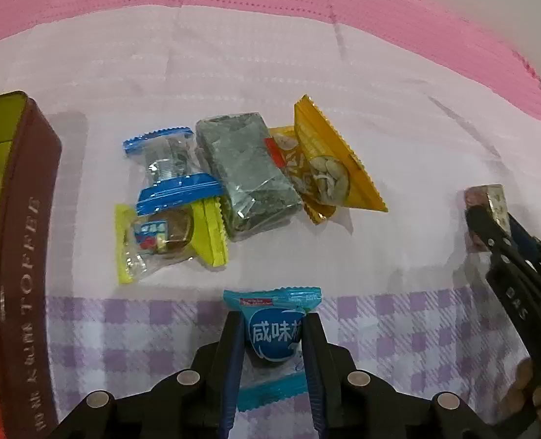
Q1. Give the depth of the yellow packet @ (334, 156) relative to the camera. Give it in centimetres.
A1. about 13.9 cm

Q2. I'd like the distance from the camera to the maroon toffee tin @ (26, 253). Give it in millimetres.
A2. about 112 mm

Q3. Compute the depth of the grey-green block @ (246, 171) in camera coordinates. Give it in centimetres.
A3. about 14.5 cm

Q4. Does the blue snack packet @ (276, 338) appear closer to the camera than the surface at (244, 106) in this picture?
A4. yes

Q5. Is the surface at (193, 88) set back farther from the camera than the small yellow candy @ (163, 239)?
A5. yes

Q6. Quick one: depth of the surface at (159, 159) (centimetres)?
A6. about 14.1 cm

